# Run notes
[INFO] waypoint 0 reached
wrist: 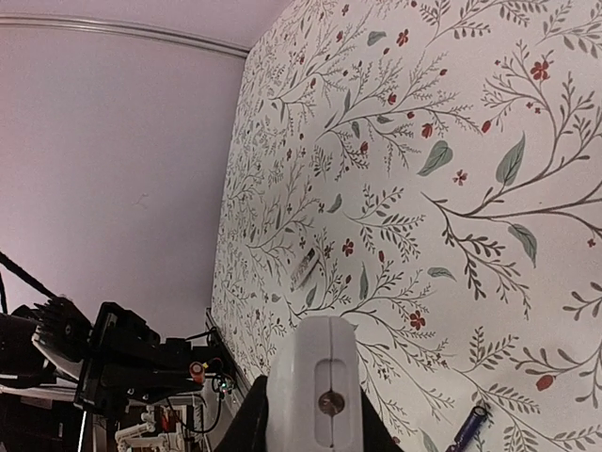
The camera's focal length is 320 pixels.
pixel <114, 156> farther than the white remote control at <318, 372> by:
64.8 cm
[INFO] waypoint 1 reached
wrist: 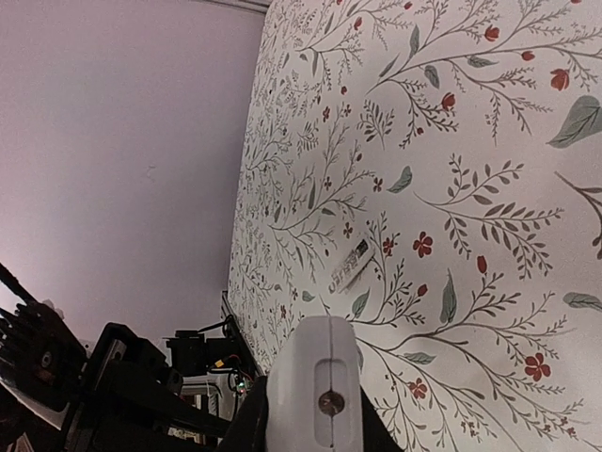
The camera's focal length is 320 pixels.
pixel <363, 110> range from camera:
27.0 cm
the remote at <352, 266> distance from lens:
26.5 cm
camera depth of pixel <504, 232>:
14.2 cm
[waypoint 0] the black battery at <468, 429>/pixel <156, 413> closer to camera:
the black battery at <468, 429>
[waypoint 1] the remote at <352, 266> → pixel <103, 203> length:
62.7 cm
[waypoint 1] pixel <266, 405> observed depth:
7.7 cm
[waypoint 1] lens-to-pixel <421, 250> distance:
19.8 cm
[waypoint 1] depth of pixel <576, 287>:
10.3 cm
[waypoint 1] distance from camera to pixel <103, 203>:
63.7 cm
